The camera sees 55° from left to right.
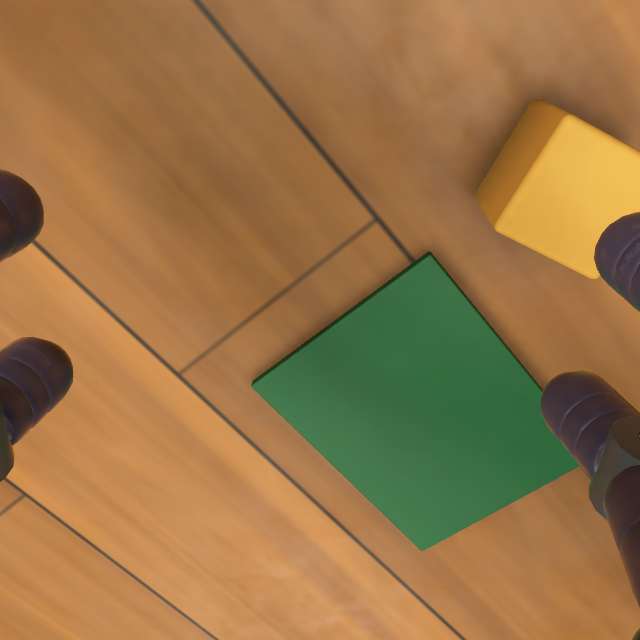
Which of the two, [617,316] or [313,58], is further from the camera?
[617,316]

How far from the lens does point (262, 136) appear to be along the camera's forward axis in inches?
10.95

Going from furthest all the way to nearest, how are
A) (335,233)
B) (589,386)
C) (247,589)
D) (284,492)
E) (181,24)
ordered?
(247,589)
(284,492)
(335,233)
(181,24)
(589,386)

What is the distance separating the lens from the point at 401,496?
0.361 m

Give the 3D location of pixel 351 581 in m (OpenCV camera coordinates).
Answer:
(0.021, 0.173, 0.403)

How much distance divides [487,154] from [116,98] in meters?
0.169

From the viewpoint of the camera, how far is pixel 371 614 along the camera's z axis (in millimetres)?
416

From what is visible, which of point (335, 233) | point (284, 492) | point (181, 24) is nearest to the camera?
point (181, 24)

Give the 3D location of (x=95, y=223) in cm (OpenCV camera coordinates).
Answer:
(-11.1, -4.8, 30.1)

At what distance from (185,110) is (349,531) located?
10.38 inches

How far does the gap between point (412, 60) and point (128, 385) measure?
224 mm

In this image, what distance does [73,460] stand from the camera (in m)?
0.369

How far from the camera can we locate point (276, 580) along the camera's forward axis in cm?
40.6

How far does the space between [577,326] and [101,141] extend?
0.820ft

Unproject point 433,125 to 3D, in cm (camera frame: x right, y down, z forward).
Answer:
(5.1, -8.7, 27.2)

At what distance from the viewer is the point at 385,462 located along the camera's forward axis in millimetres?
350

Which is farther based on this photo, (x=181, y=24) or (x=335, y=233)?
(x=335, y=233)

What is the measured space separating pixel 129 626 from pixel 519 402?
12.49 inches

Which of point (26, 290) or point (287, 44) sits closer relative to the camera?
point (287, 44)

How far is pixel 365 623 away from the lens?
42.1 centimetres

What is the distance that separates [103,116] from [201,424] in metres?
0.173

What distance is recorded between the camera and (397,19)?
25.4 cm

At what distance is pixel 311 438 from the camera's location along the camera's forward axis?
1.133ft
